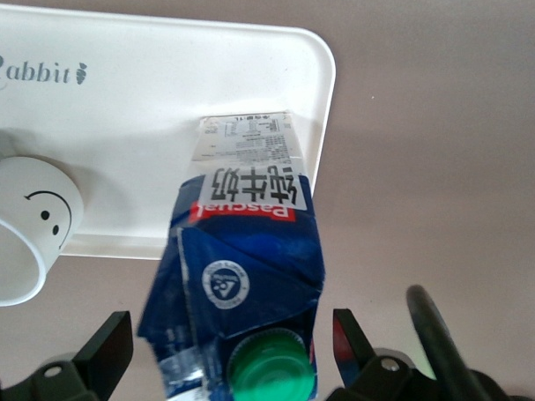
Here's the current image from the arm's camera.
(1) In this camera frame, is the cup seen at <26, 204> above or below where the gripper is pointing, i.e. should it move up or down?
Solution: Up
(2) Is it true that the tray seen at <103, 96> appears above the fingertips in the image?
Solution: Yes
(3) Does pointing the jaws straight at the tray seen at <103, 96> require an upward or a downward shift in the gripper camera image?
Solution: Up
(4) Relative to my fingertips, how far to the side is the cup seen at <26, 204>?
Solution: 15.6 centimeters to the left
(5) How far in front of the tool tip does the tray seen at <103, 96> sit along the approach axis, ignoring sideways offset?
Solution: 12.5 centimeters
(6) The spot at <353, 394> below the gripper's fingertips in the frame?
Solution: Yes
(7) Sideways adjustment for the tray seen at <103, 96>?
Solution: 11.0 centimeters to the left
